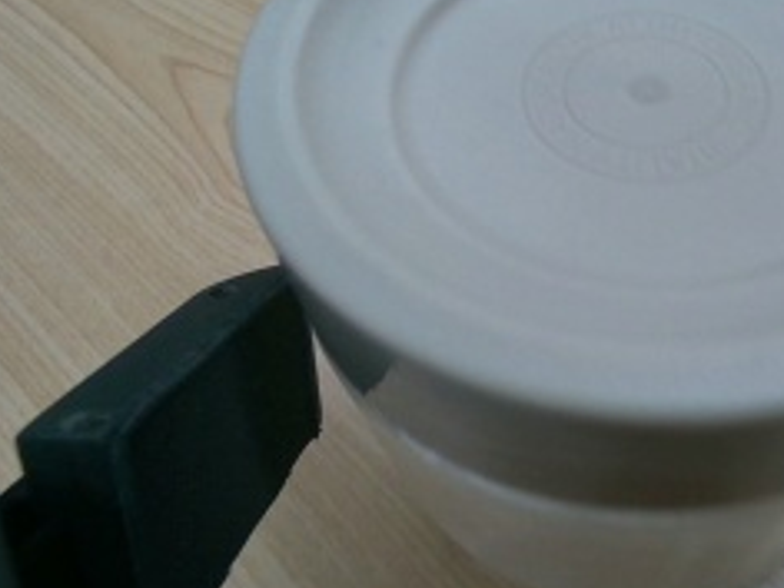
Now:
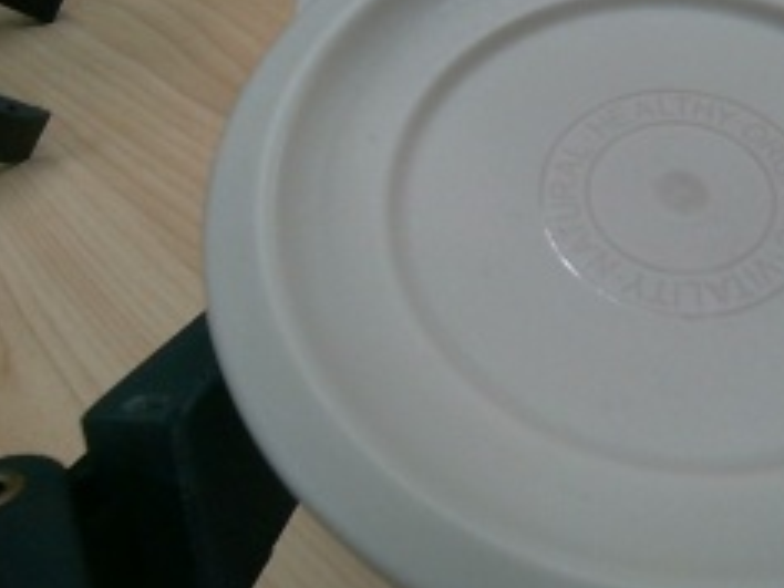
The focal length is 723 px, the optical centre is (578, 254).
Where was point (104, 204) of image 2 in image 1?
out of view
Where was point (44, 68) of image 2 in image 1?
out of view
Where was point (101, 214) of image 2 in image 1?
out of view
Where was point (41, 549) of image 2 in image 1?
on the gripper
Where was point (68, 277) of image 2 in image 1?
out of view
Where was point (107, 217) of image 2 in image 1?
out of view
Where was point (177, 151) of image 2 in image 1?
out of view
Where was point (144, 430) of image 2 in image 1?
on the gripper
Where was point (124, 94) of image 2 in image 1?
out of view
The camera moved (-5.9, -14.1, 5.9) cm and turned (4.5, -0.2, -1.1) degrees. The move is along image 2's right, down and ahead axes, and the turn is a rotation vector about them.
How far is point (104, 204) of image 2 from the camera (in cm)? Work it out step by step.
In image 1: out of view, so can't triangulate
Depth: about 24.2 cm
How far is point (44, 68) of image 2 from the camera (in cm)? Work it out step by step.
In image 1: out of view, so can't triangulate
Depth: about 29.1 cm
